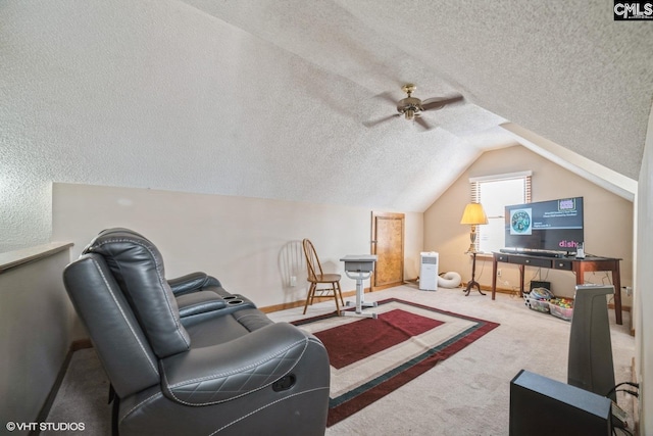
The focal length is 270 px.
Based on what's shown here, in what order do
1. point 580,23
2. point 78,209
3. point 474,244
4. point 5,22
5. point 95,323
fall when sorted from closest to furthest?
point 580,23
point 95,323
point 5,22
point 78,209
point 474,244

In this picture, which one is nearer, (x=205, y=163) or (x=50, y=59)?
(x=50, y=59)

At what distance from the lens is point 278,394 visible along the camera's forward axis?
116 cm

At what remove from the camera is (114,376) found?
996 mm

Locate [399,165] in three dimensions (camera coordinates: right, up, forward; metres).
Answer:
(1.16, 0.83, 4.34)

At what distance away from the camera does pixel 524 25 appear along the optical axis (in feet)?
2.27

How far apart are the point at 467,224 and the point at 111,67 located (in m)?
5.33

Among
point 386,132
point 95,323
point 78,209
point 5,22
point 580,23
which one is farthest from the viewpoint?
point 386,132

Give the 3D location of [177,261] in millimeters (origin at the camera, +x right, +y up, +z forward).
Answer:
(-1687, -495, 3080)

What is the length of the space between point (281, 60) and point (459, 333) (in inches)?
129

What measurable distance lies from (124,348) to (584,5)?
1583mm

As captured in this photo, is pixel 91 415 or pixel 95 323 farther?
pixel 91 415

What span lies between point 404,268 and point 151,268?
16.9 feet

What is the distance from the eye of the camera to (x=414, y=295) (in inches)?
184

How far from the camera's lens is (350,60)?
2.38m

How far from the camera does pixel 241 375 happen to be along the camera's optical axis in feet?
3.52

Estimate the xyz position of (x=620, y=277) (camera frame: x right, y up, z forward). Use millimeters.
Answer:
(4059, -816, 3764)

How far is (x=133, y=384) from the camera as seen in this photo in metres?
1.01

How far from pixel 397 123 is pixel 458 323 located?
2.60 meters

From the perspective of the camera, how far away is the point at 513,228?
14.2 ft

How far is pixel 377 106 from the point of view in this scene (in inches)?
124

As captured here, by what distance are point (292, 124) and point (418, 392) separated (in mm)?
2678

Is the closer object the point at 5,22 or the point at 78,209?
the point at 5,22
